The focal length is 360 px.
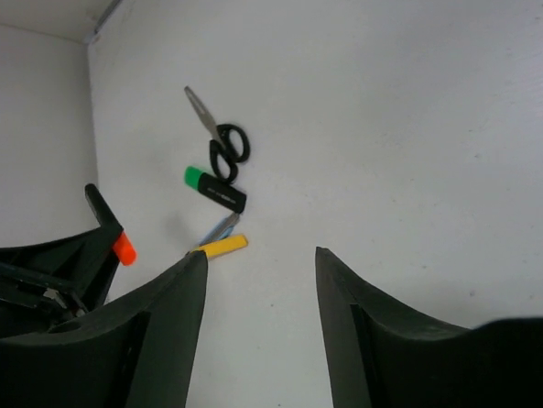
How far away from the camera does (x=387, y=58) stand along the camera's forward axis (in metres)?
0.274

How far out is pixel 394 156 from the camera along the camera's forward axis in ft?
0.896

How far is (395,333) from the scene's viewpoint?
2.46 inches

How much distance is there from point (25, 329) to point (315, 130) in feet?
0.930

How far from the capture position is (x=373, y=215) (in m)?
0.287

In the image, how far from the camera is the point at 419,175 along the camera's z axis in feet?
0.852

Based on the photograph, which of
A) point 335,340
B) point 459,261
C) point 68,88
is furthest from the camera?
point 68,88

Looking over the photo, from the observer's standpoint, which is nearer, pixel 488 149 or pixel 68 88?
pixel 488 149

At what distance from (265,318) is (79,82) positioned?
666 millimetres

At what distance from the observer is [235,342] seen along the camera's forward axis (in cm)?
41.7

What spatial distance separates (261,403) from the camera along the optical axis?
0.390 metres

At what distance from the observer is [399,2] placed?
265mm

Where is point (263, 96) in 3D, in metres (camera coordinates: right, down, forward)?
(-0.008, -0.109, 0.370)

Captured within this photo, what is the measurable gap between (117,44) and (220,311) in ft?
1.603

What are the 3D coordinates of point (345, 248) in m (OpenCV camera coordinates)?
(0.063, 0.038, 0.307)

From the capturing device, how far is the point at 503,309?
0.224 m

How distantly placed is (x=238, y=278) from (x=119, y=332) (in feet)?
1.130

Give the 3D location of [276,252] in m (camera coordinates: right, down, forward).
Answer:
(0.005, 0.049, 0.365)

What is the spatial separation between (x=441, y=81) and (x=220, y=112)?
250mm

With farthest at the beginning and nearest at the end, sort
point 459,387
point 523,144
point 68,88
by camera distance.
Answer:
1. point 68,88
2. point 523,144
3. point 459,387

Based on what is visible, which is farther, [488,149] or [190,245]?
[190,245]

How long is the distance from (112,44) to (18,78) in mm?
208

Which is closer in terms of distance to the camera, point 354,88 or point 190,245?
point 354,88
